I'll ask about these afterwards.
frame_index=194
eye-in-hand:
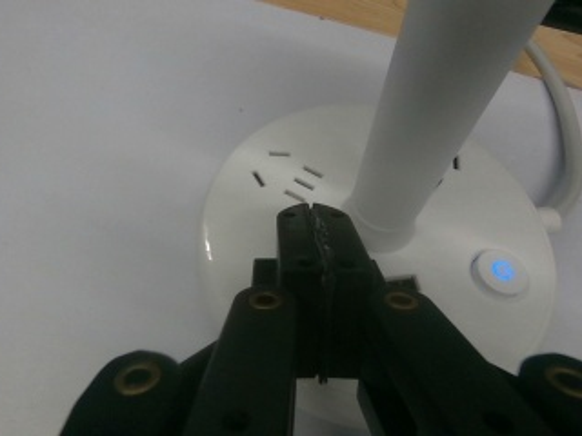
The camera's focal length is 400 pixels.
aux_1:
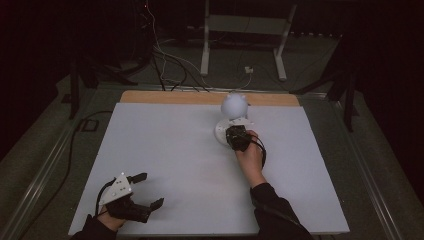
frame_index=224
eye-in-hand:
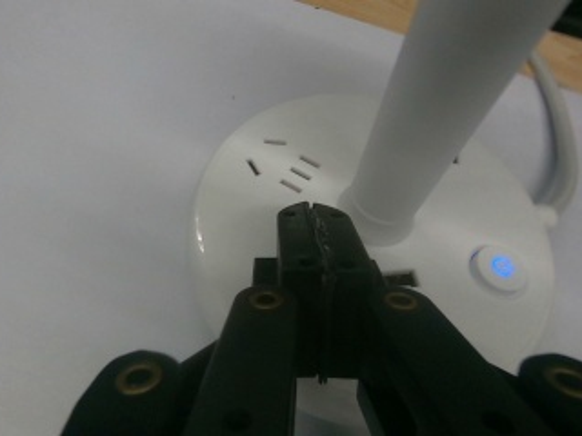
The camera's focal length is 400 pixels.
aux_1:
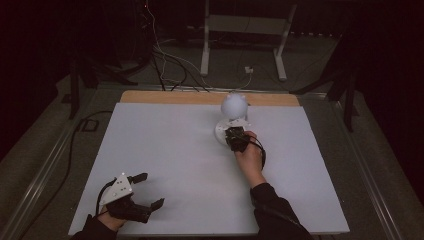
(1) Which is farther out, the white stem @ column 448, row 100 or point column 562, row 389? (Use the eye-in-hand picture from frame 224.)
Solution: the white stem @ column 448, row 100
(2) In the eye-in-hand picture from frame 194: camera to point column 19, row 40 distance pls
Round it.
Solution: approx. 9 inches
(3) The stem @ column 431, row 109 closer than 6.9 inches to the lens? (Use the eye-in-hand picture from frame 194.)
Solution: yes
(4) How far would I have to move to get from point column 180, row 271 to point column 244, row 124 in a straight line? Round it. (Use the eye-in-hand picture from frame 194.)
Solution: approx. 3 inches
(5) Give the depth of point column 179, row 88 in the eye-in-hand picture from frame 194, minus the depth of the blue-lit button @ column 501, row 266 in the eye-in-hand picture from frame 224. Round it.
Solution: 3 inches
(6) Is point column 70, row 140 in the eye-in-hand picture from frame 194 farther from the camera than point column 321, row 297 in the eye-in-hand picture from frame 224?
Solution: yes
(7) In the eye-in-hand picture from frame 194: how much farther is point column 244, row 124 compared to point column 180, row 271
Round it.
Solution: approx. 2 inches
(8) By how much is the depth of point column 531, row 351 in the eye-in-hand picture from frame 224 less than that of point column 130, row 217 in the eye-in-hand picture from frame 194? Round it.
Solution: 2 inches
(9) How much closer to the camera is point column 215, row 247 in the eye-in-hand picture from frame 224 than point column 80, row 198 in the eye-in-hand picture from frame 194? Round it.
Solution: 2 inches
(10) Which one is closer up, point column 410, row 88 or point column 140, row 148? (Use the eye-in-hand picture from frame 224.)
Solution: point column 410, row 88
